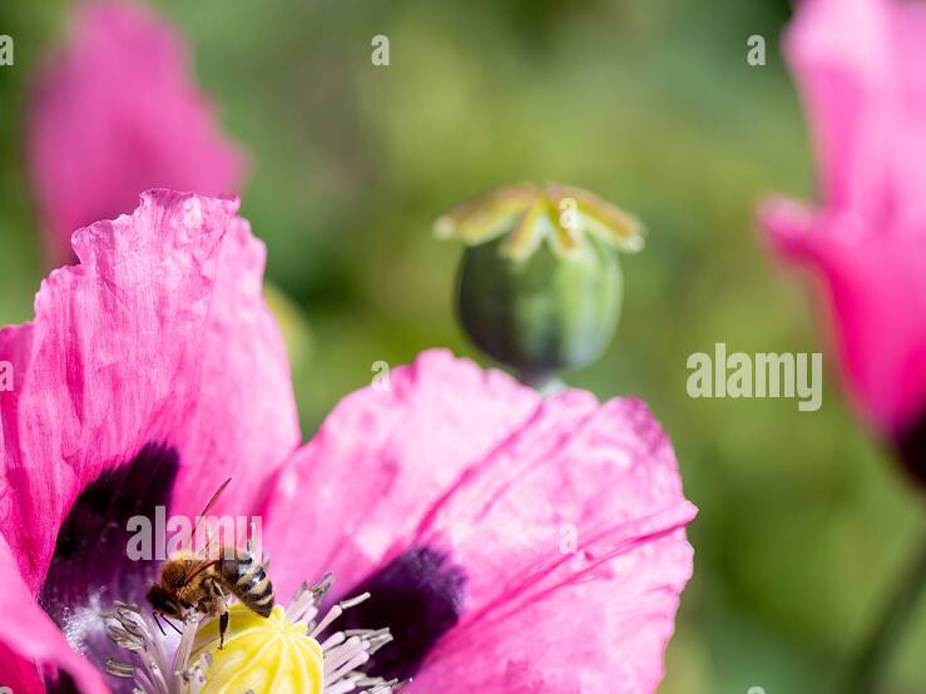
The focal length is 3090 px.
What's the straight distance from the yellow seed pod at (261, 673) over to the pink petal at (103, 456)?
(A) 32mm (B) 68mm
A
Estimate how far from the lens the pink poppy flower at (369, 581) is.
(A) 214mm (B) 338mm
B
From where this photo was taken, how far away is the yellow seed pod at (261, 673)?
(A) 649mm (B) 326mm
B
Say how far the pink poppy flower at (369, 581) is from the spot at (509, 322).
(A) 60mm (B) 32mm
B
How far does the pink petal at (103, 456) lie from the point of view of this shot?
(A) 220mm (B) 156mm (C) 310mm (D) 111mm
C
Check whether the distance from the camera to the spot at (563, 679) exceeds 100mm.
(A) No (B) Yes
B
Please give distance of the spot at (563, 679) from the spot at (153, 484).
(A) 48mm (B) 106mm
A
